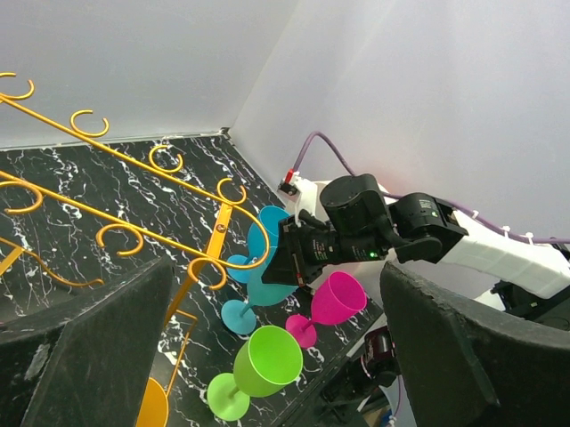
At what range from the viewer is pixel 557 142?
630 millimetres

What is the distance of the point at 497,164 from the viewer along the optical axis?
0.699 metres

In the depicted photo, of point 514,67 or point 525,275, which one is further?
point 514,67

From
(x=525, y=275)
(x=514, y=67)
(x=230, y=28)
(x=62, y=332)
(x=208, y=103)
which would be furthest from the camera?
(x=208, y=103)

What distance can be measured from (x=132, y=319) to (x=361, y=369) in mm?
640

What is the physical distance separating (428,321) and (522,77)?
74.2 cm

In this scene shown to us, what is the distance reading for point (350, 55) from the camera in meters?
0.859

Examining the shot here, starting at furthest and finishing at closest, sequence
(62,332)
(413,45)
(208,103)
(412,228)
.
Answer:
(208,103)
(413,45)
(412,228)
(62,332)

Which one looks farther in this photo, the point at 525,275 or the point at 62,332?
the point at 525,275

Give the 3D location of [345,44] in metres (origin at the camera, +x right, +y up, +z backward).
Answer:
(0.166, 0.428, -0.863)

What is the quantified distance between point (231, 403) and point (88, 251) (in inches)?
14.15

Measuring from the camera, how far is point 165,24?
0.745 metres

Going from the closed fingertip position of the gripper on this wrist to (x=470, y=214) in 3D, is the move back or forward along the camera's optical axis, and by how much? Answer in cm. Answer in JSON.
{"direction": "forward", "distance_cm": 32.0}

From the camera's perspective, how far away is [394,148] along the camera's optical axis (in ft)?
2.737

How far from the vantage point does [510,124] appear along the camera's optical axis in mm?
670

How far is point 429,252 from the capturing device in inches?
16.34

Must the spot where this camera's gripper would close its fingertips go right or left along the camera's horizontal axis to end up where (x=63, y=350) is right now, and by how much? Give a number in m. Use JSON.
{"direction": "left", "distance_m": 0.044}

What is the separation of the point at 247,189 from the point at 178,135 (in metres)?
0.250

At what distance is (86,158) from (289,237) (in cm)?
53.5

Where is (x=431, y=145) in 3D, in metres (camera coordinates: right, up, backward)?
(0.342, 0.157, -0.776)

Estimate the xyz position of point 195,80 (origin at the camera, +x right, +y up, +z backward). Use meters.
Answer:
(-0.218, 0.356, -0.914)

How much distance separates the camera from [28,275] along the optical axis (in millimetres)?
539

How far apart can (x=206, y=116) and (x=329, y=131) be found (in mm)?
377

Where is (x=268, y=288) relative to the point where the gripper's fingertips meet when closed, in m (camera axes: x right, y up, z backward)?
(-0.014, -0.099, -0.417)

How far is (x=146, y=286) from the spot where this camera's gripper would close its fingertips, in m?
0.053

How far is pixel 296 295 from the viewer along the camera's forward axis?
2.609 ft

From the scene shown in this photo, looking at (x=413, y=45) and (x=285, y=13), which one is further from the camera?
(x=285, y=13)
